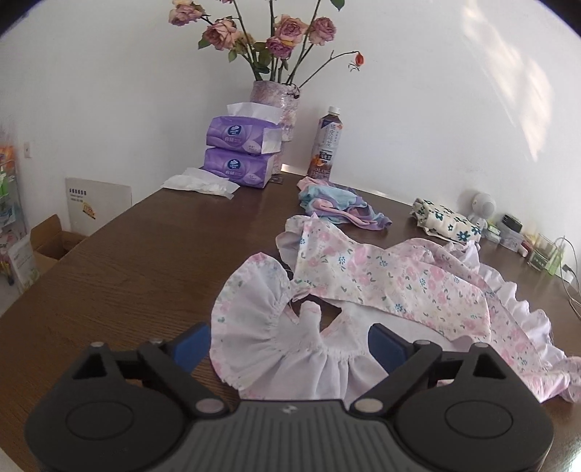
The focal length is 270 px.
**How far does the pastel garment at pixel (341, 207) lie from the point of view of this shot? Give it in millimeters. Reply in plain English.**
The estimated depth of the pastel garment at pixel (341, 207) from the camera is 496mm.

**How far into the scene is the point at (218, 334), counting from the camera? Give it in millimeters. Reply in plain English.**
The point at (218, 334) is at a depth of 200mm.

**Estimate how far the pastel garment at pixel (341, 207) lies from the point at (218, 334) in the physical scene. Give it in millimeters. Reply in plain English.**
In the real scene, the point at (218, 334) and the pastel garment at pixel (341, 207) are separated by 369mm, point to point.

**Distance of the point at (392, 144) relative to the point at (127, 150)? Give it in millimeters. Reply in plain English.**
From the point at (127, 150) to the point at (392, 144) it is 871mm.

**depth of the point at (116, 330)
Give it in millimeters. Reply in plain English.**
Seen from the camera, the point at (116, 330) lies at a depth of 191mm.

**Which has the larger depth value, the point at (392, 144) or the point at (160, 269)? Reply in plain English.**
Comparing the point at (392, 144) with the point at (160, 269), the object at greater depth is the point at (392, 144).

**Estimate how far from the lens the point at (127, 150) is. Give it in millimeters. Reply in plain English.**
As far as I can tell, the point at (127, 150) is 767mm from the camera.

